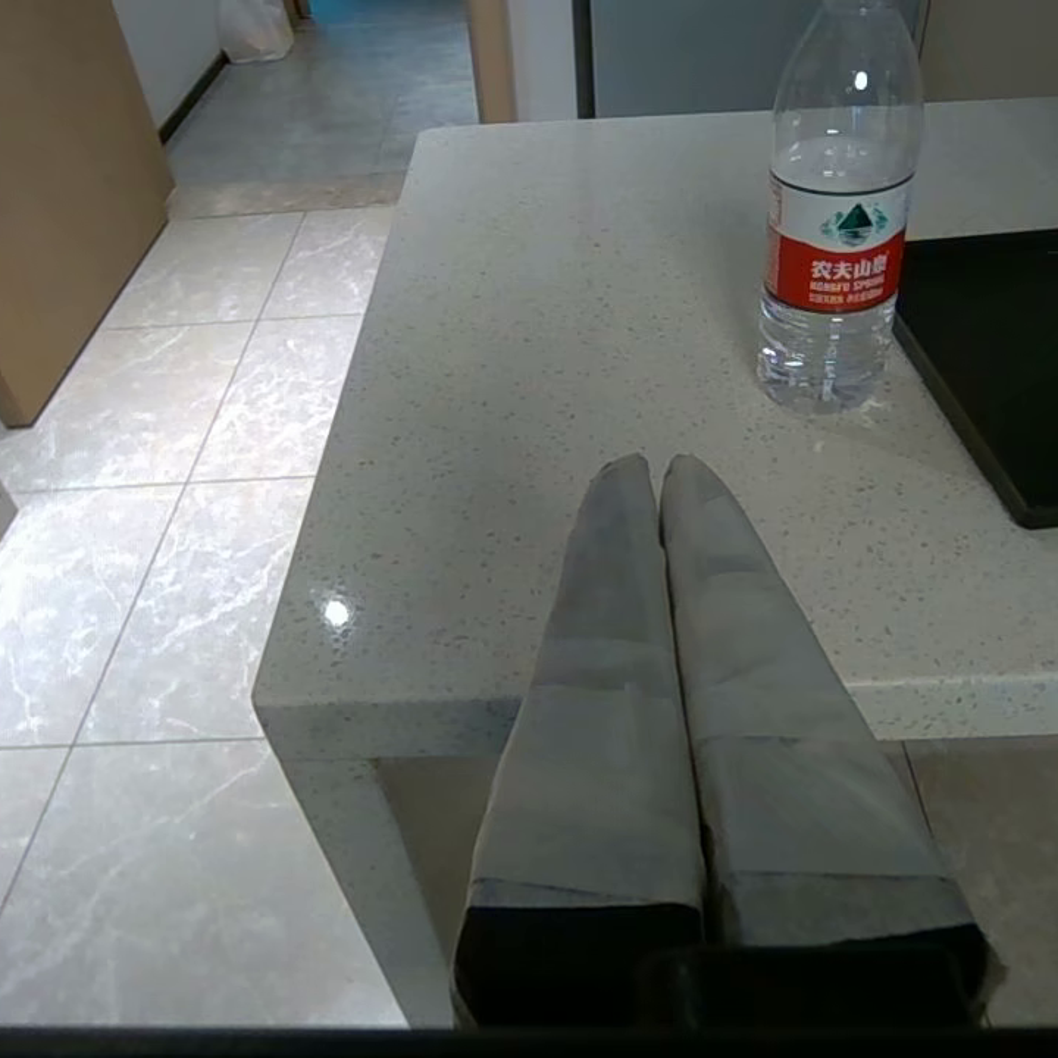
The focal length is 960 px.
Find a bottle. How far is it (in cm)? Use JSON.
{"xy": [850, 97], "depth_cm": 40.1}
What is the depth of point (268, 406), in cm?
219.7
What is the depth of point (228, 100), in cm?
402.2
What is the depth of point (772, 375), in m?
0.503
